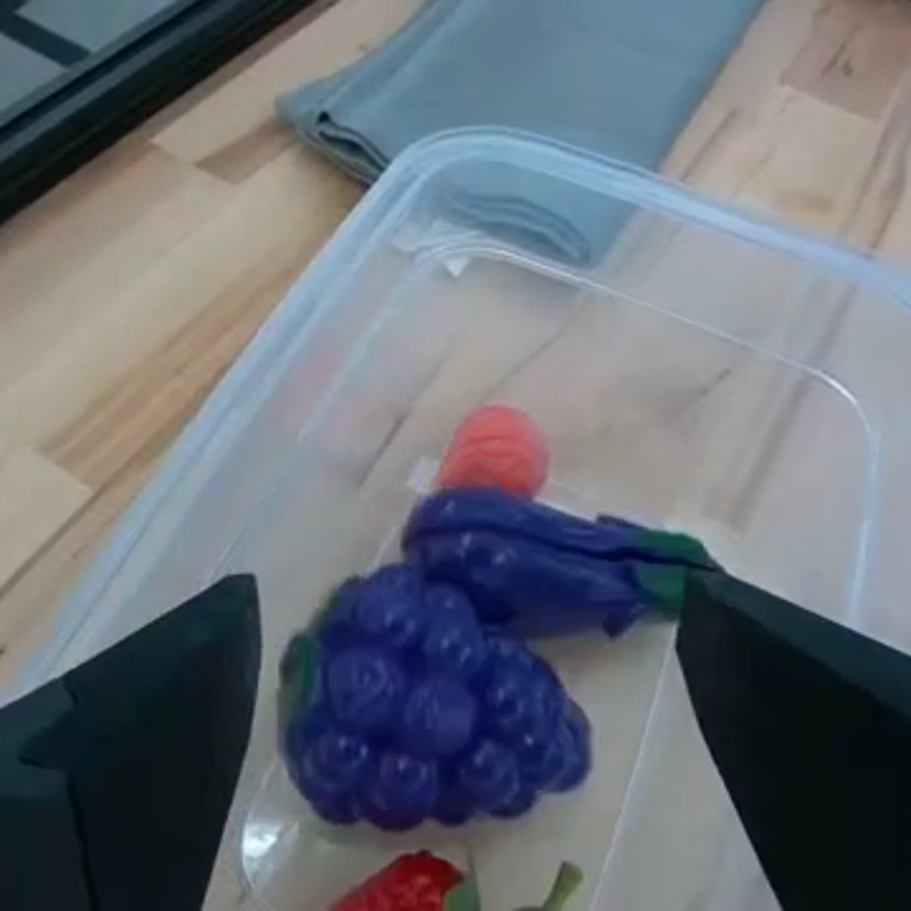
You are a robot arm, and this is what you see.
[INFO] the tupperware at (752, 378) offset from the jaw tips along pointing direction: 15.5 cm
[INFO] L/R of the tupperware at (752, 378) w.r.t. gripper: Right
